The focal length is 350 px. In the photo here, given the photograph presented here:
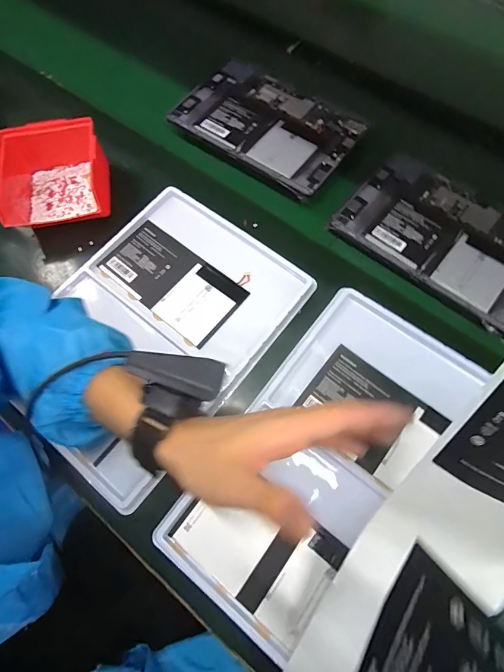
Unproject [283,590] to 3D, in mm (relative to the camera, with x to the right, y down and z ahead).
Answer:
(27, 220, 301)

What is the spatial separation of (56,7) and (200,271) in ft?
3.506

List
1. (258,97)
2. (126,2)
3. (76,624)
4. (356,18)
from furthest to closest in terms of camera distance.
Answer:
(356,18) > (126,2) > (258,97) > (76,624)

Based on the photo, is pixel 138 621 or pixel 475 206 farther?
pixel 475 206

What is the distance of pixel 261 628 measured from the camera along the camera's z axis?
29.1 centimetres

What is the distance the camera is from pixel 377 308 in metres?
0.383

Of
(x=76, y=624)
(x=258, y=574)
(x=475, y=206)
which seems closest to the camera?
(x=258, y=574)

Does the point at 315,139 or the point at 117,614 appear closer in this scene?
the point at 117,614

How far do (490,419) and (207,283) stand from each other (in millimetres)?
321

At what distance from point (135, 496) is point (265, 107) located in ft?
1.778

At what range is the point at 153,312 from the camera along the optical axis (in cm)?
41.4

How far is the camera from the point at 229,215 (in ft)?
1.495

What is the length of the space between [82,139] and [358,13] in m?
1.011

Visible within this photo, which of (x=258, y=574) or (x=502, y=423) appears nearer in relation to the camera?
(x=502, y=423)

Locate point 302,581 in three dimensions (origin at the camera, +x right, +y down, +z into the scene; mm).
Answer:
(44, 213, 303)

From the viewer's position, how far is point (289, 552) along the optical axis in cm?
31.0

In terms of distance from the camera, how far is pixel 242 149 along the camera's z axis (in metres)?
0.483

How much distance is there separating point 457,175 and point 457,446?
1.421 feet

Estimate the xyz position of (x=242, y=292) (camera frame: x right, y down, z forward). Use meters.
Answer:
(-0.012, -0.052, 0.420)

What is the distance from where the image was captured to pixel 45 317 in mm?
289

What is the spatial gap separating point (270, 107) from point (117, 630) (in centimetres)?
67.4

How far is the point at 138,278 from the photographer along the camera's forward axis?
1.416ft

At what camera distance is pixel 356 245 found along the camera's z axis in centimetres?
44.6
